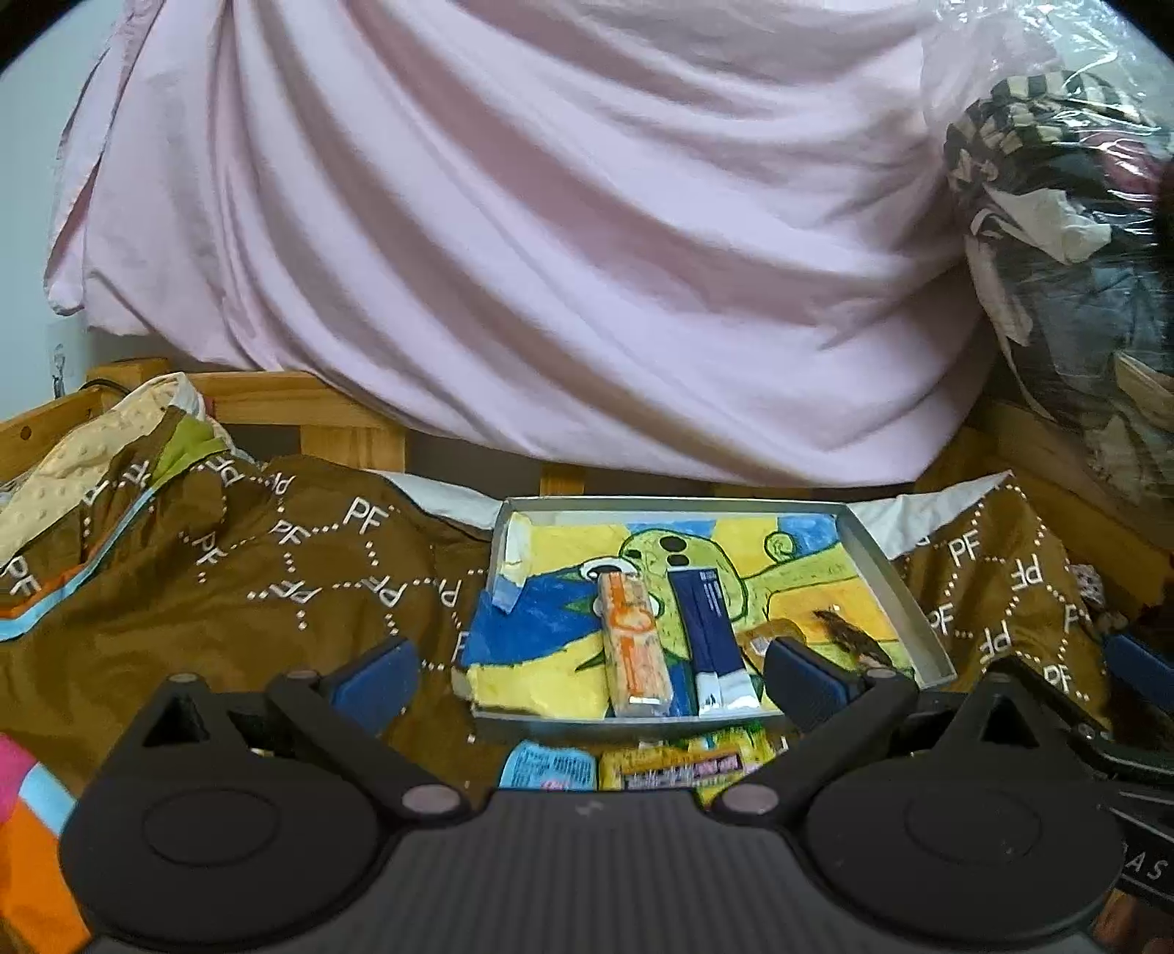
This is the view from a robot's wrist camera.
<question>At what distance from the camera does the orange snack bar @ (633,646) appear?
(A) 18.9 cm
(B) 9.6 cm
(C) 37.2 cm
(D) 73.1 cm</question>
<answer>C</answer>
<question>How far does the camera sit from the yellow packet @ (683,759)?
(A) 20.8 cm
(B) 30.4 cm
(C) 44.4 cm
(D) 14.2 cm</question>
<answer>B</answer>
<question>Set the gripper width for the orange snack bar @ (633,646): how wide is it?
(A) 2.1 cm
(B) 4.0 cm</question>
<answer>B</answer>
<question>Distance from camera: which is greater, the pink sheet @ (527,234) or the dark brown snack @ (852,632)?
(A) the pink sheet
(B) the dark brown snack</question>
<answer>A</answer>
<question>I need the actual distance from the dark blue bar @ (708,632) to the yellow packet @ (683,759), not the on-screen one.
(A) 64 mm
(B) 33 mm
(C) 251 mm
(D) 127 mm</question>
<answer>D</answer>
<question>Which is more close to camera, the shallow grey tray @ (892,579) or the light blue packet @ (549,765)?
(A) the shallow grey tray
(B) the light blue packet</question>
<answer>B</answer>
